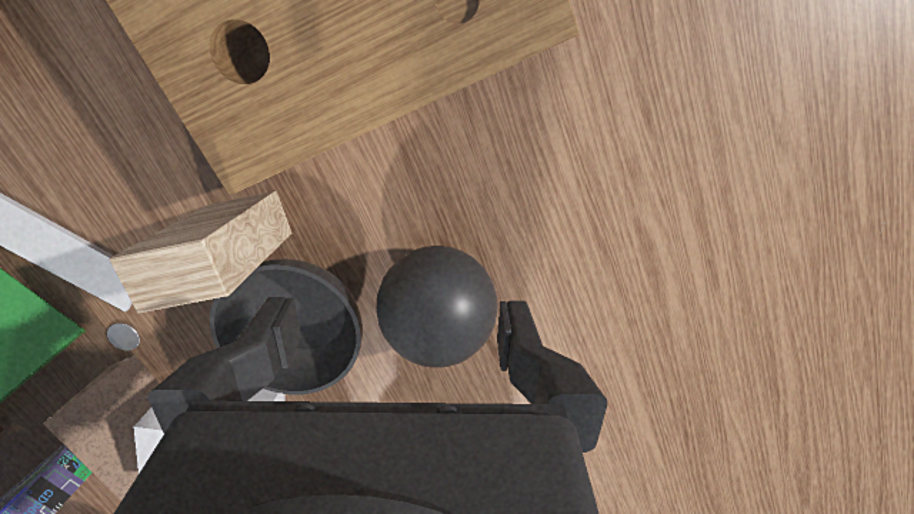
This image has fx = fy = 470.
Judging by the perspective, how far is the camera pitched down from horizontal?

Around 68°.

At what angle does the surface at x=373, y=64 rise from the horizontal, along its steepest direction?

Around 0°.

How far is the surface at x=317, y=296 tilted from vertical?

Around 90°.

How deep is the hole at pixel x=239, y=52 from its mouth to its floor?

Around 3.5 centimeters.

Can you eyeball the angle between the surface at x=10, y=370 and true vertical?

Around 44°.

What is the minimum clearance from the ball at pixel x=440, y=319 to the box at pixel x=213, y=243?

Around 6.0 centimeters.

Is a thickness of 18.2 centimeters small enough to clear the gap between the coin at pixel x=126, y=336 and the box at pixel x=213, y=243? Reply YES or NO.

NO.

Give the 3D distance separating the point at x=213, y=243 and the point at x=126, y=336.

Around 16.4 centimeters.

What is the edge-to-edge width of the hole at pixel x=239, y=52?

Around 2.4 centimeters.

